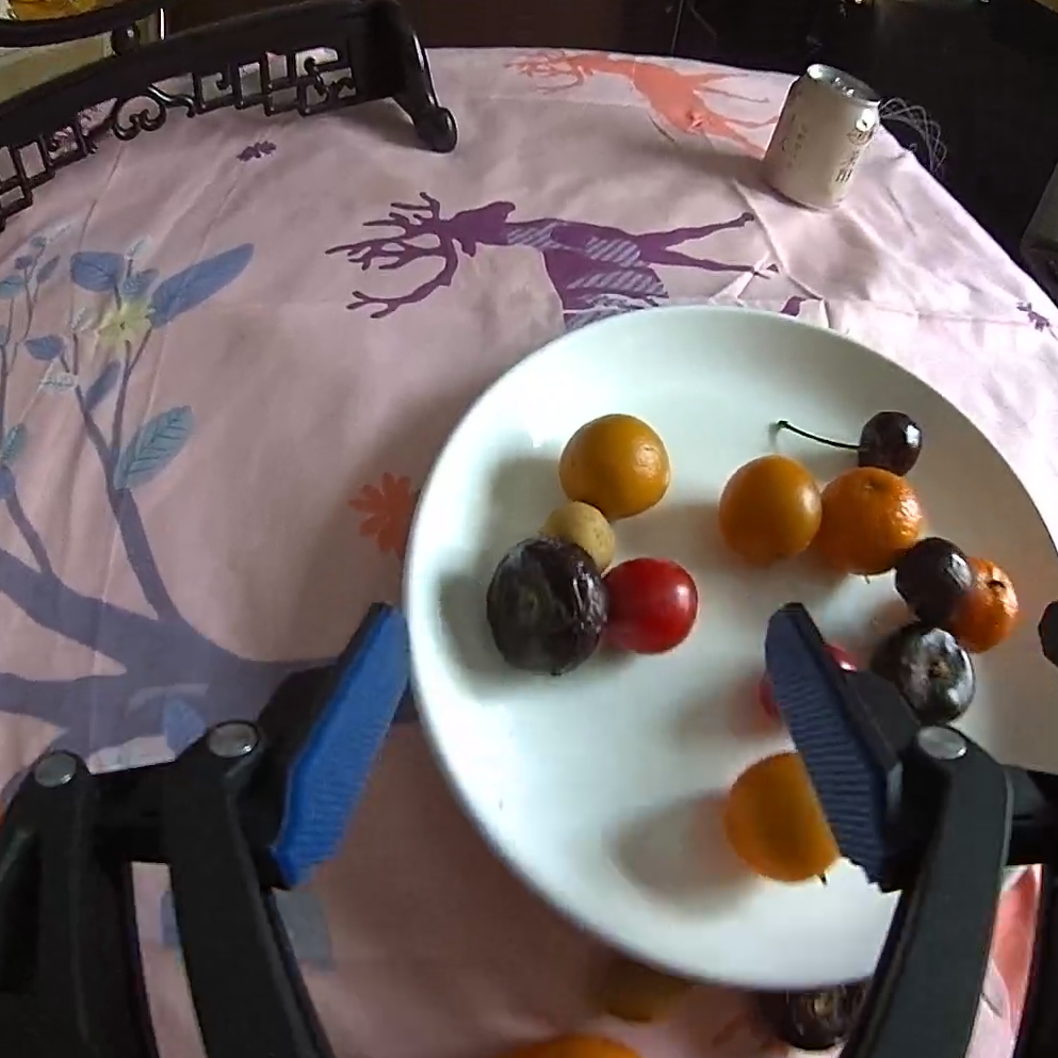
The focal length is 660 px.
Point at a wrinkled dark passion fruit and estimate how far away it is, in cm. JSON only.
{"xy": [546, 603], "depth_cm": 17.8}
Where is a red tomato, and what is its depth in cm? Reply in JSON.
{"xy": [650, 603], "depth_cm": 18.8}
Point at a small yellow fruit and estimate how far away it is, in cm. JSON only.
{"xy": [638, 990], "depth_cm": 13.1}
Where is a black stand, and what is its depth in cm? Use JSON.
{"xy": [157, 76], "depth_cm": 28.9}
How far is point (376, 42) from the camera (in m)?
0.363
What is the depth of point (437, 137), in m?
0.381
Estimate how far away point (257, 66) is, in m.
0.345
